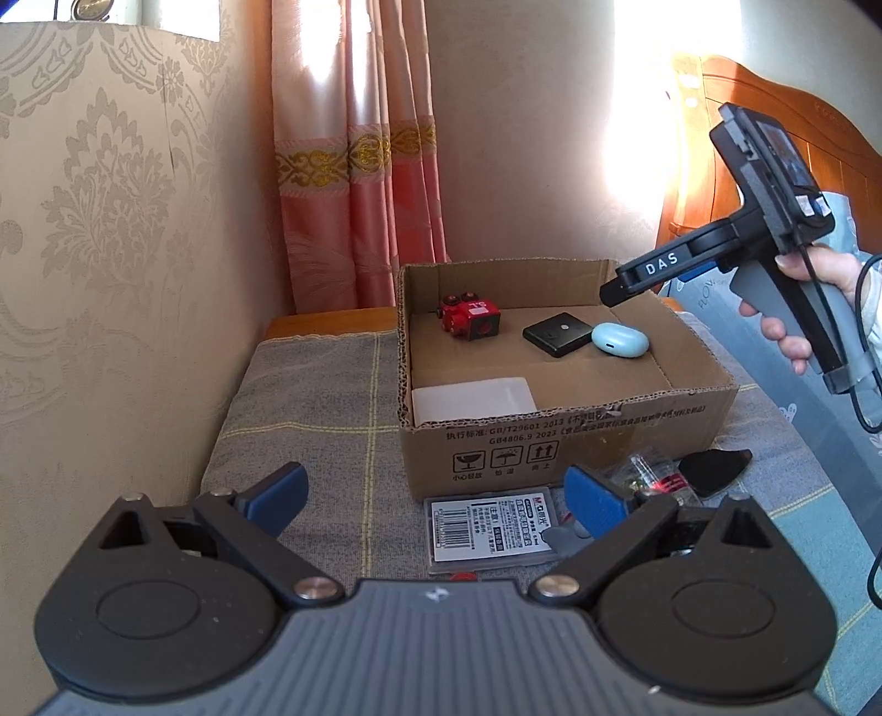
[INFO] the red cube gadget measured width: 5.8 centimetres
[INFO] closer one (the red cube gadget, the cardboard box): the cardboard box
